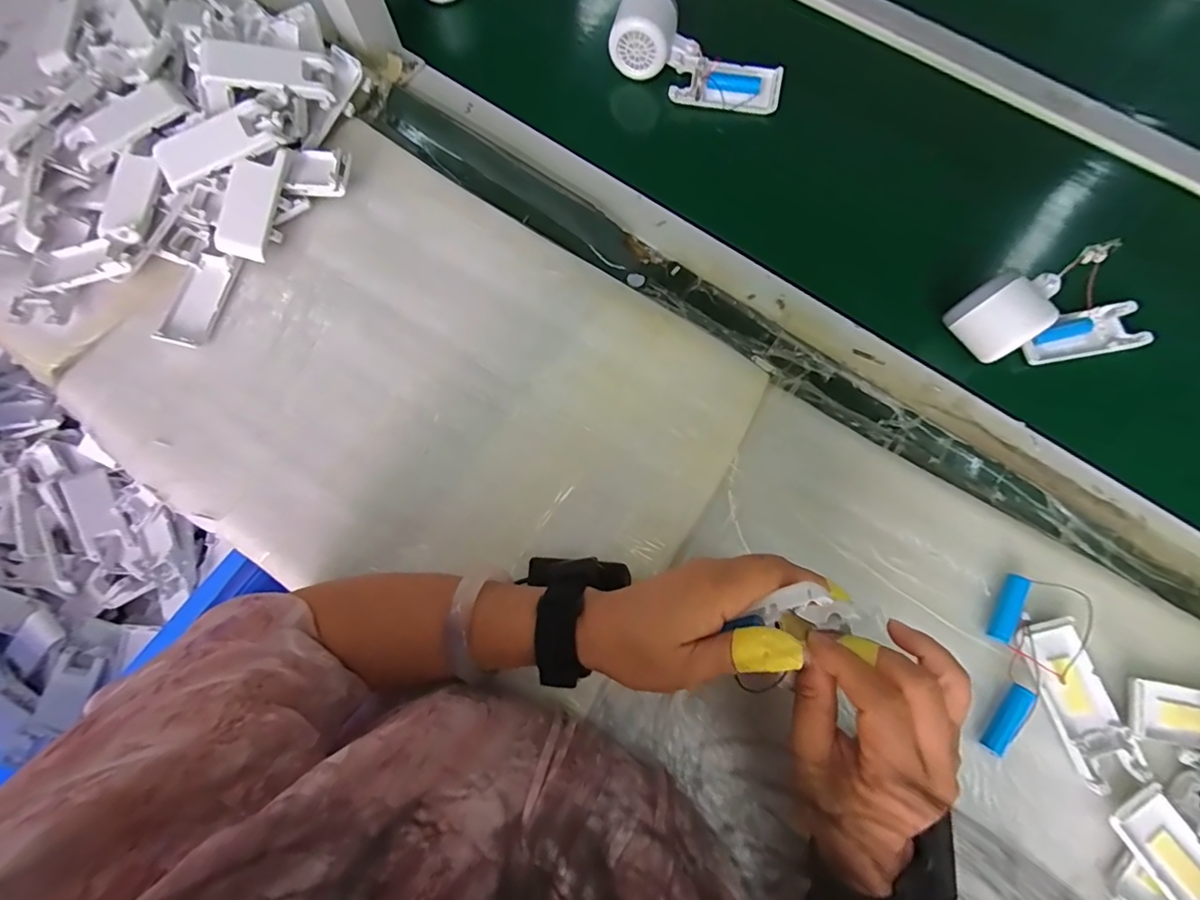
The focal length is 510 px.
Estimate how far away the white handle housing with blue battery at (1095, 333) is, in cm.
43.1
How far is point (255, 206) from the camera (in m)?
0.43
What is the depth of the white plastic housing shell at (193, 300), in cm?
43.6
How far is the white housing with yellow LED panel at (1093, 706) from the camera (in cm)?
35.1
